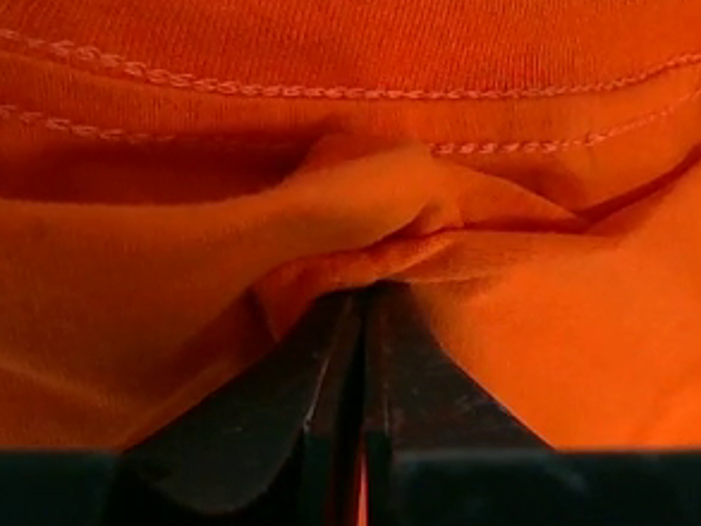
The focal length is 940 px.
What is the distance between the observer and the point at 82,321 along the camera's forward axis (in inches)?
4.65

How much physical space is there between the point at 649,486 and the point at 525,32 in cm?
11.7

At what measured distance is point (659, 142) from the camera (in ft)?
0.543

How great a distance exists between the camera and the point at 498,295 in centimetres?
15.4

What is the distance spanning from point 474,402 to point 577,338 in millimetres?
91

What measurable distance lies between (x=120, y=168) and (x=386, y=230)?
0.128 feet

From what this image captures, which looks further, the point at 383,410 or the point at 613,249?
the point at 613,249

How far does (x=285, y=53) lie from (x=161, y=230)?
0.027 metres

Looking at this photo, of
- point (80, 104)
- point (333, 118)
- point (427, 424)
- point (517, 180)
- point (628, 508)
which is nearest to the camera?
point (628, 508)

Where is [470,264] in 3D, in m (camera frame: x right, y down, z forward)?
(0.019, 0.000, 0.147)

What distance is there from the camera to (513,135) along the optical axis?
0.147 metres

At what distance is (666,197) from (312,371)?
0.095 m

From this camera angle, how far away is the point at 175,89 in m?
0.113

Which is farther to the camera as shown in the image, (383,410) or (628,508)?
(383,410)

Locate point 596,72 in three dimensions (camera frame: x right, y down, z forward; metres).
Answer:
(0.041, -0.031, 0.151)

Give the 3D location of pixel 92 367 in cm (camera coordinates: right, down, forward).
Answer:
(-3.3, 1.3, 12.3)

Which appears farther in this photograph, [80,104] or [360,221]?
[360,221]

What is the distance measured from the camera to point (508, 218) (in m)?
0.153

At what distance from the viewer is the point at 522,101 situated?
14.5 cm

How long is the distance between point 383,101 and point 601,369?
8.6cm

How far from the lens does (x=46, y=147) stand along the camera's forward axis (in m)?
0.109

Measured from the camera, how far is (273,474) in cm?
7.2

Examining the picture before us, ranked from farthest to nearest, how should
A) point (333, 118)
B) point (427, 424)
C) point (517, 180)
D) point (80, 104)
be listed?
point (517, 180) → point (333, 118) → point (80, 104) → point (427, 424)
